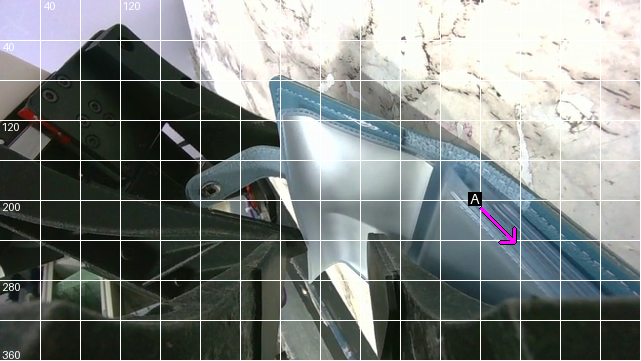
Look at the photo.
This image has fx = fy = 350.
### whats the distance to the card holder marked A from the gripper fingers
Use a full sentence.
The gap from the gripper tips to the card holder marked A is around 3.1 inches.

